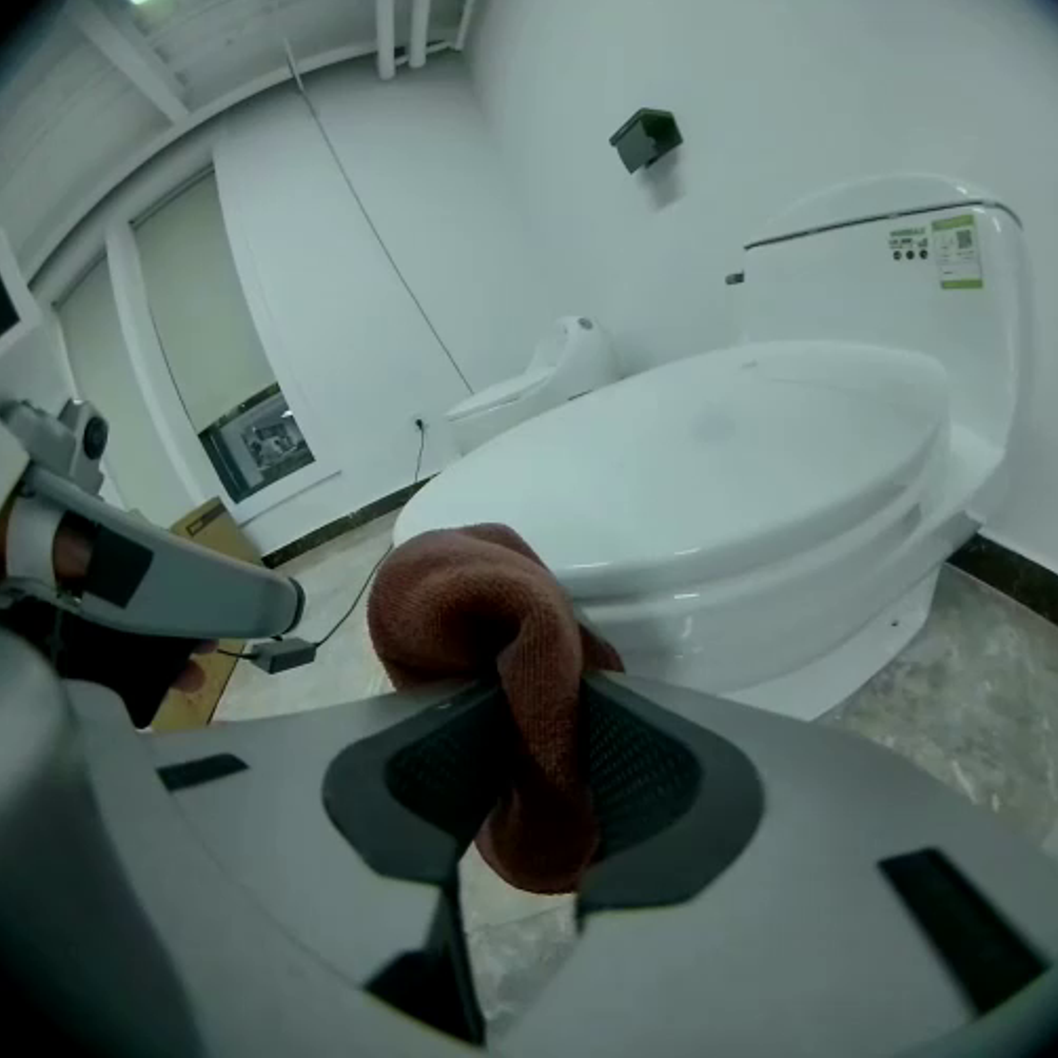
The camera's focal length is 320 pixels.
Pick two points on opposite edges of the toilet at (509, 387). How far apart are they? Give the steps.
True size ≈ 62.3 cm
Edge pixels: (446, 418), (608, 340)
Size in the image = √((608 - 446)² + (418 - 340)²) = 180 px
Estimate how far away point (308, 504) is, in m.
1.642
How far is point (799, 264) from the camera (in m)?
0.296
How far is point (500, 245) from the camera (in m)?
1.465
